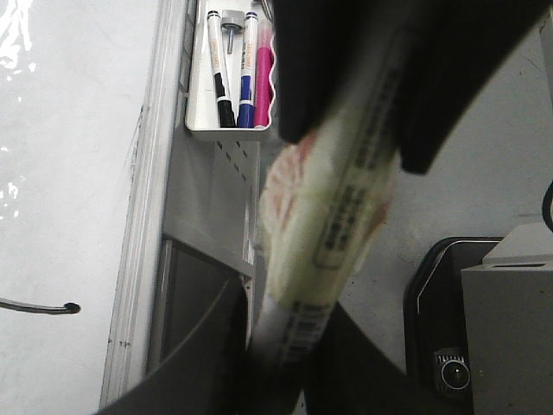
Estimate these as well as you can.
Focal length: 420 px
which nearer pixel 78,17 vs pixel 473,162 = pixel 78,17
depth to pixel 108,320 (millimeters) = 220
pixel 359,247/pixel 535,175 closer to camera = pixel 359,247
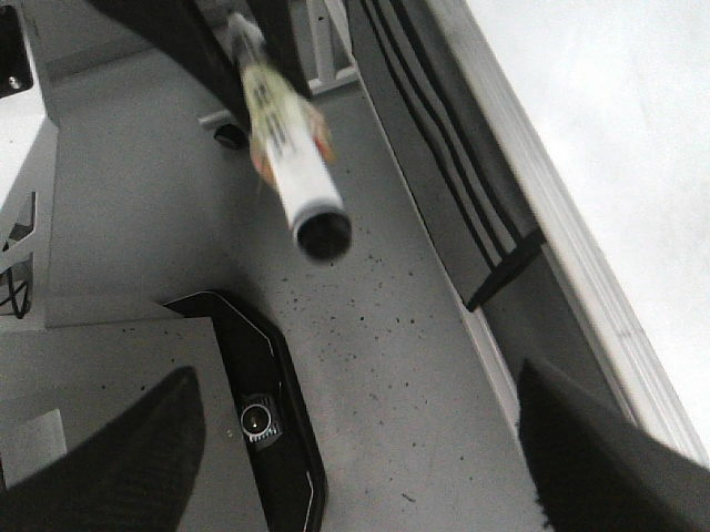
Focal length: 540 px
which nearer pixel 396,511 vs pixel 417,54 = pixel 417,54
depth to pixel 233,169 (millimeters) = 1176
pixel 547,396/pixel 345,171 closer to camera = pixel 547,396
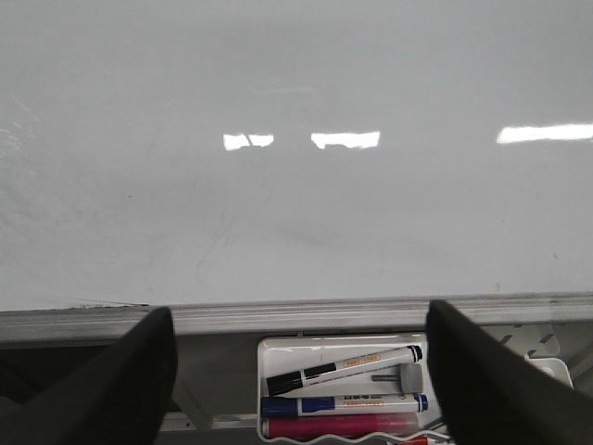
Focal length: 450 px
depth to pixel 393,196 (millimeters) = 265
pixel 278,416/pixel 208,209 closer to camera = pixel 208,209
